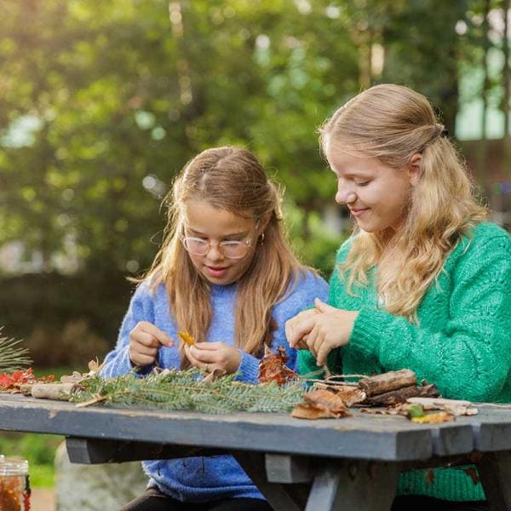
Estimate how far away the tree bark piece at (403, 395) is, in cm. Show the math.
Edges: (359, 403), (436, 389)
Actual span ≈ 18.4 cm
Apparent span = √((436 − 359)² + (403 − 389)²) = 78 px
Focal length ≈ 1100 px
Depth = focal length × actual span / apparent span = 1100 × 18.4 / 78 = 259.5 cm
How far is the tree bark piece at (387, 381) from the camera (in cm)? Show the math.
Edges: (360, 388), (415, 375)
Actual span ≈ 13.2 cm
Apparent span = √((415 − 360)² + (388 − 375)²) = 57 px
Depth = focal length × actual span / apparent span = 1100 × 13.2 / 57 = 254.7 cm
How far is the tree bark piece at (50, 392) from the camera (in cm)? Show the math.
Edges: (30, 391), (72, 392)
Actual span ≈ 10.5 cm
Apparent span = √((72 − 30)² + (392 − 391)²) = 42 px
Depth = focal length × actual span / apparent span = 1100 × 10.5 / 42 = 275.0 cm
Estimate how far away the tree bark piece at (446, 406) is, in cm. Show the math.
Edges: (407, 402), (478, 410)
Actual span ≈ 16.1 cm
Apparent span = √((478 − 407)² + (410 − 402)²) = 71 px
Depth = focal length × actual span / apparent span = 1100 × 16.1 / 71 = 249.4 cm
